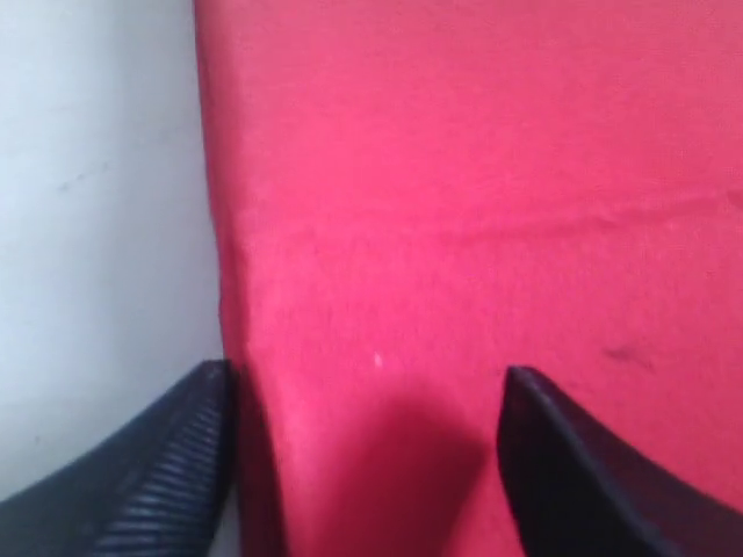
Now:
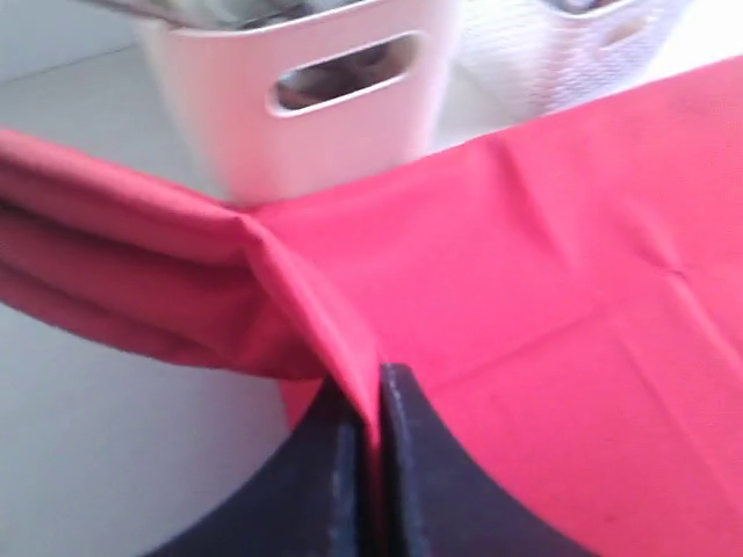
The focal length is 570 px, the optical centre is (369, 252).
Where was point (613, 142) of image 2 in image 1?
out of view
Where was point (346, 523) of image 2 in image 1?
on the gripper
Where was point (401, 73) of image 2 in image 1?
out of view
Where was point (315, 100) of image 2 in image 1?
out of view
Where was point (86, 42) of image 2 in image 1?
out of view
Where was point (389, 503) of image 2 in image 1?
on the gripper
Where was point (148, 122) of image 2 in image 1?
out of view
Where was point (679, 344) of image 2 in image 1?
out of view
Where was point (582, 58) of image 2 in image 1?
out of view
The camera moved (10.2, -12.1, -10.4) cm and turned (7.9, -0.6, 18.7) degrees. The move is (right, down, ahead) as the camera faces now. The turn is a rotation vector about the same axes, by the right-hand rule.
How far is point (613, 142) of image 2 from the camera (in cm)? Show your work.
In image 1: out of view, so can't triangulate
Depth ≈ 38.8 cm
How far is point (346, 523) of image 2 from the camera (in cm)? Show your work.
In image 1: it moves with the camera, so can't triangulate
Depth ≈ 6.5 cm
